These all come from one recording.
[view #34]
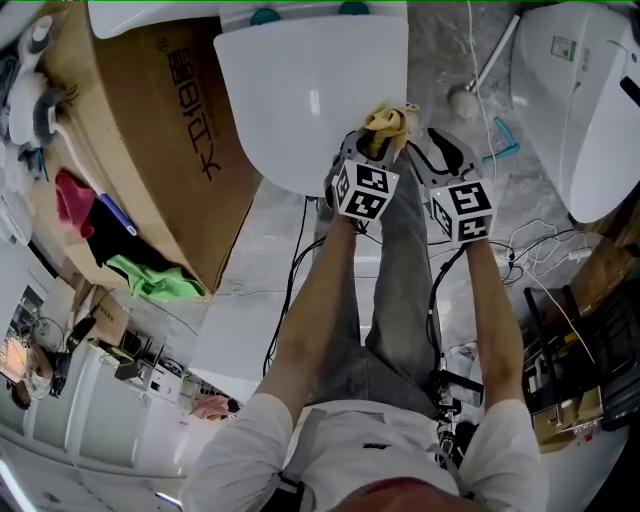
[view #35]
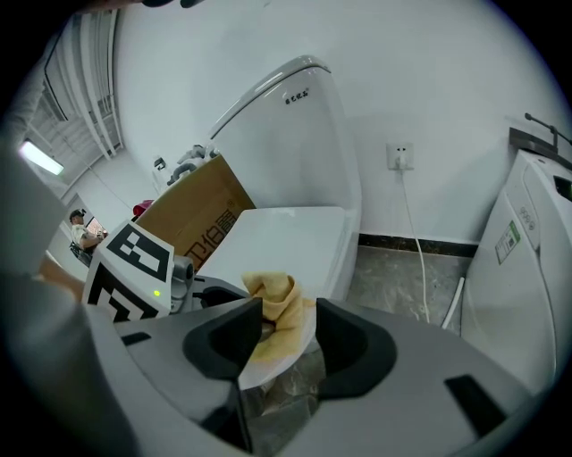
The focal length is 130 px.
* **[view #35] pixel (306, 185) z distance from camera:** 0.319 m
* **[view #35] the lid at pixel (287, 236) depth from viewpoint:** 0.293 m
